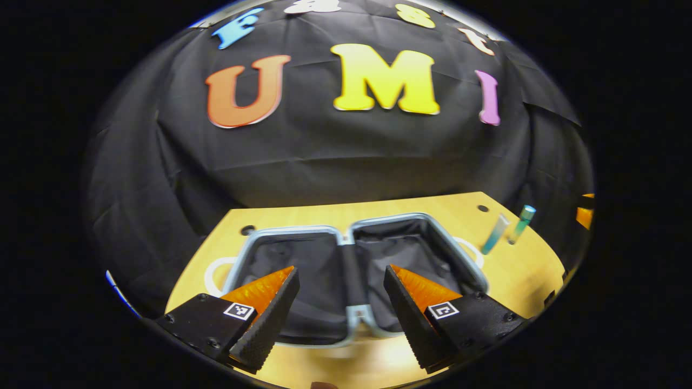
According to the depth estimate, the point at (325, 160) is 0.481 m from the camera.
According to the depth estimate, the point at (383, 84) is 0.380 m from the camera.
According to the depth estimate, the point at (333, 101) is 0.402 m from the camera.
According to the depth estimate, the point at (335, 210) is 0.527 m from the camera.
